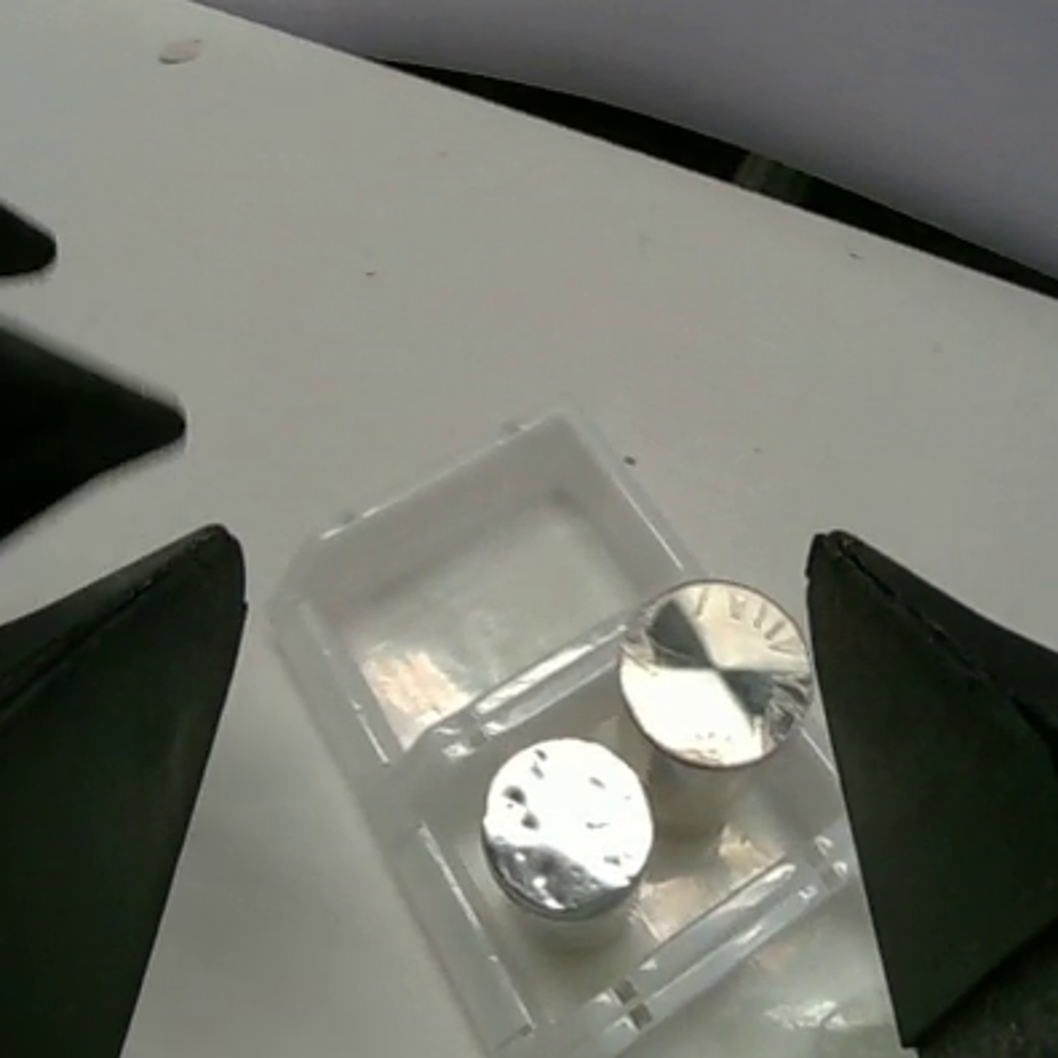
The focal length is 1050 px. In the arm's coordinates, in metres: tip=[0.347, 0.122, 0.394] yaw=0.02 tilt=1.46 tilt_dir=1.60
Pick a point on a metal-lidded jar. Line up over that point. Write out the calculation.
Metal-lidded jar: at (565, 829)
Spot straight below the gripper: (564, 860)
Offset right in the picture ~ 0.000 m
Offset up in the picture ~ 0.009 m
Picture right, in the arm's axes = (cos(yaw), sin(yaw)) = (cos(0.02), sin(0.02)) = (1.000, 0.020)
Picture up, in the arm's axes = (-sin(yaw), cos(yaw)) = (-0.020, 1.000)
Move = offset right * picture right + offset up * picture up = 0.000 * (1.000, 0.020) + 0.009 * (-0.020, 1.000) = (0.000, 0.009) m
Goal = tip + move = (0.347, 0.122) + (0.000, 0.009) = (0.347, 0.131) m
Distance to move = sqrt(0.000**2 + 0.009**2) = 0.009 m
Lined up already (within 0.02 m)? 0.009 < 0.02, so yes
